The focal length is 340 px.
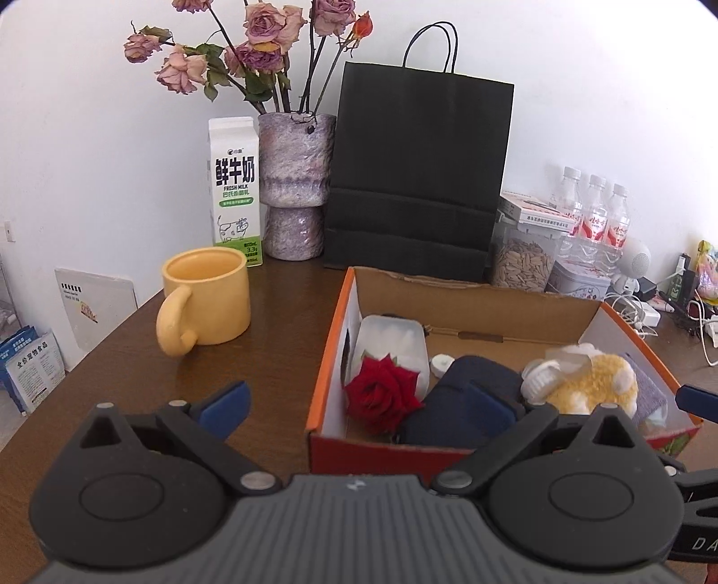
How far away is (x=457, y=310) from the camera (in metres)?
0.367

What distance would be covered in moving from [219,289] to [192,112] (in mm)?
483

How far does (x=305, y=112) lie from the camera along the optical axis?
1.408 ft

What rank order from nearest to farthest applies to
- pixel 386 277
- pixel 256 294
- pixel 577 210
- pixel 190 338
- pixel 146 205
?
pixel 190 338 → pixel 386 277 → pixel 256 294 → pixel 577 210 → pixel 146 205

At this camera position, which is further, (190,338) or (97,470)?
(190,338)

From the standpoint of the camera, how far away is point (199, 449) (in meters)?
0.068

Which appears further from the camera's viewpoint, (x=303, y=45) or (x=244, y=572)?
(x=303, y=45)

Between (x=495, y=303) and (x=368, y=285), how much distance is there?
14.6cm

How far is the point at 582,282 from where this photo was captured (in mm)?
460

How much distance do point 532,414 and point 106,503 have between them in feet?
0.349

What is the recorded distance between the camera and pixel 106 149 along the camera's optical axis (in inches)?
23.28

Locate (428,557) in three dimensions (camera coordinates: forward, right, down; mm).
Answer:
(39, 11, 39)

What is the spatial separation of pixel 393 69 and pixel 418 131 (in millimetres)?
103

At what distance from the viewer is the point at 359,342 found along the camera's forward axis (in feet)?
0.953

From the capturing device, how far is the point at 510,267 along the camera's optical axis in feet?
1.590

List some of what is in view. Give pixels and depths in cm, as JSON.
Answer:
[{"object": "bare wooden table", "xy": [135, 360], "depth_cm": 28.8}]

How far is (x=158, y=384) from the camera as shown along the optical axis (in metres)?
0.265

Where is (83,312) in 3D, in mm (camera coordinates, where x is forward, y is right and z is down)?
(831, -905, 40)
